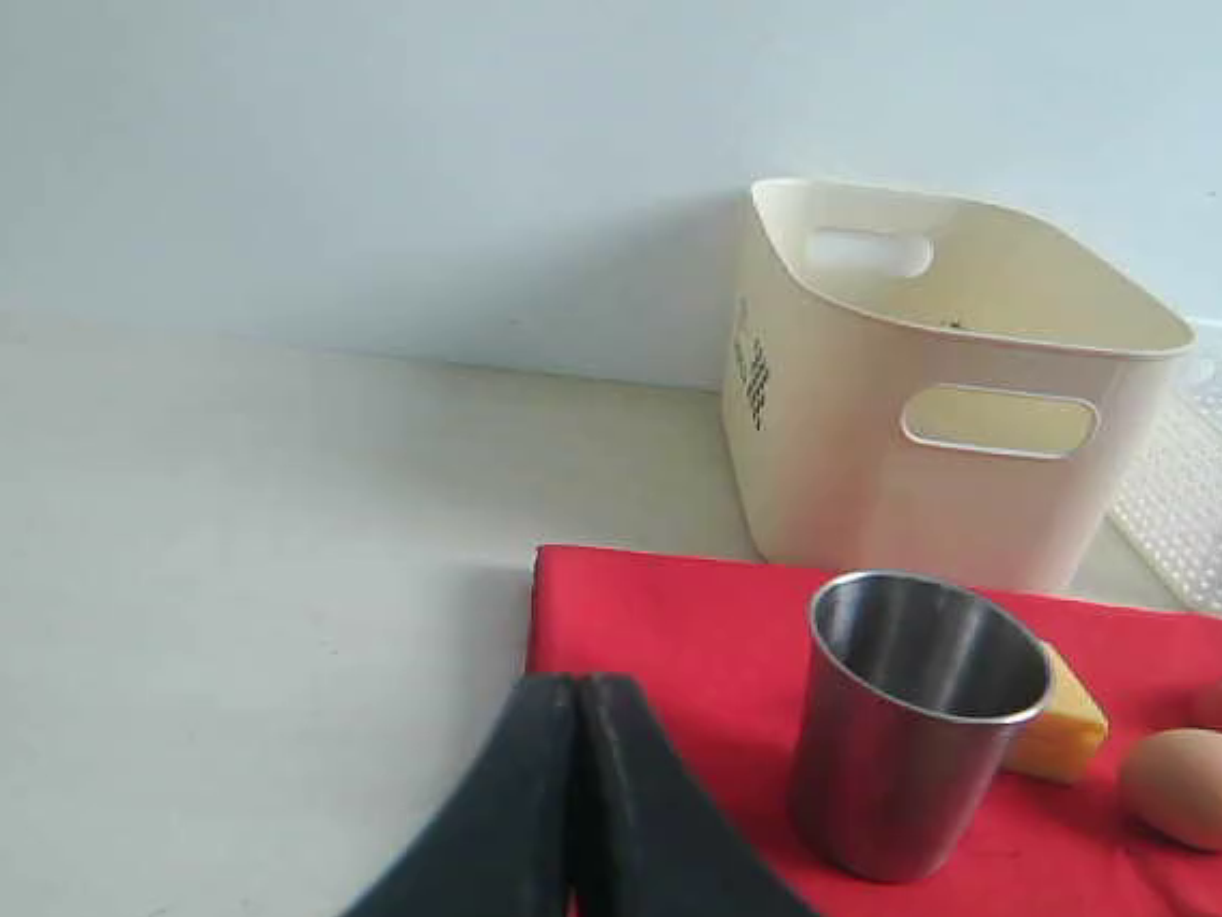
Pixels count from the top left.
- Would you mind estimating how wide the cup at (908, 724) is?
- 63 mm
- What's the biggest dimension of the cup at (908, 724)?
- 97 mm
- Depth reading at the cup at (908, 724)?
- 312 mm
